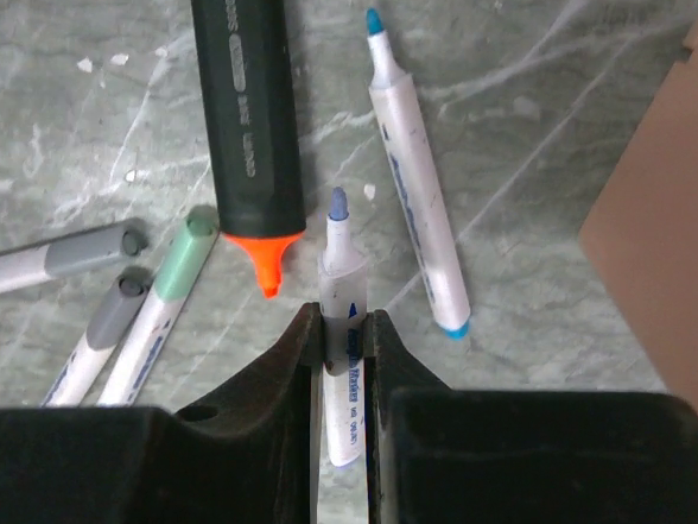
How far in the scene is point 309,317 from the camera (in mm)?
138

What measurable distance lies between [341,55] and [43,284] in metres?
0.14

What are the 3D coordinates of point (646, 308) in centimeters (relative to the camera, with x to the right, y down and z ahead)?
(7.5, 1.2, 12.7)

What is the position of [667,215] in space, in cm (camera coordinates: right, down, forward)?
(8.1, -1.2, 12.7)

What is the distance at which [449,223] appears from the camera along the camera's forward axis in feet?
0.56

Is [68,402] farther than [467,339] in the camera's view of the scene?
Yes

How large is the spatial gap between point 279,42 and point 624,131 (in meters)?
0.10

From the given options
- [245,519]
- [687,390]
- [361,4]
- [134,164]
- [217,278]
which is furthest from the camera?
[217,278]

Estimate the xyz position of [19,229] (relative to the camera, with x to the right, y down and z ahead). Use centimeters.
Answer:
(-11.7, -1.1, 18.6)

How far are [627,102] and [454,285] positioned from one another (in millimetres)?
76

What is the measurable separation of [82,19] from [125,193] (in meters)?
0.05

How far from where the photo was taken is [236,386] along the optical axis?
93 millimetres

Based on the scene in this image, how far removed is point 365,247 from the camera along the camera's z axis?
0.18 meters

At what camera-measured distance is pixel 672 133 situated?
134mm

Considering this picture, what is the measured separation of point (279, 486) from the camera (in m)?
0.07

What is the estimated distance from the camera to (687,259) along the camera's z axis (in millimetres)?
116

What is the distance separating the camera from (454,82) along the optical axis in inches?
5.86

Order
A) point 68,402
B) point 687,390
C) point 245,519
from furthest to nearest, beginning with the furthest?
point 68,402 → point 687,390 → point 245,519

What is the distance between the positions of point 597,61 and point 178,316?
6.60 inches

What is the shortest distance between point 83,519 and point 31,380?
22.9cm

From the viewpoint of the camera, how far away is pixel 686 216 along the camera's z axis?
12.0 centimetres

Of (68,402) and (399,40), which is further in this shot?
(68,402)

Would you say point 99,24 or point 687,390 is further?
point 99,24
